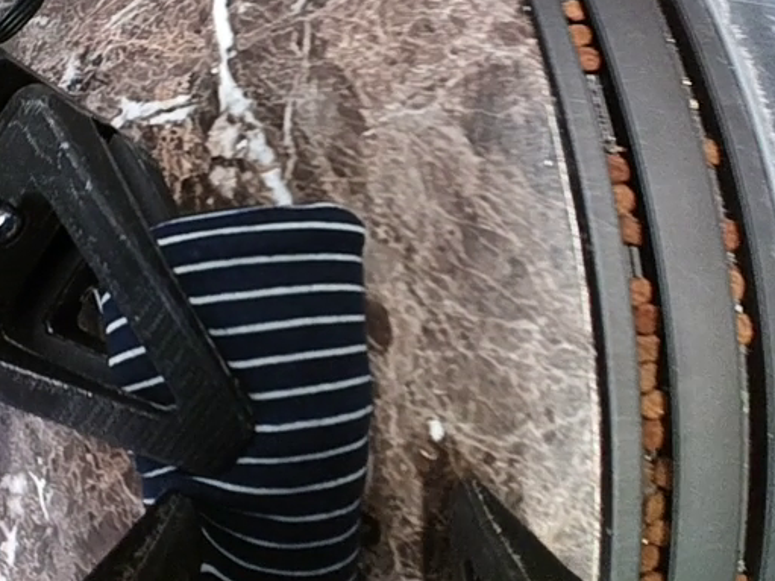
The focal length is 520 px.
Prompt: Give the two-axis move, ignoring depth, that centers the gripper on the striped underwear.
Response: left: 1.1 centimetres; up: 4.0 centimetres

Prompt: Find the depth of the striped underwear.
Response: roughly 9.9 centimetres

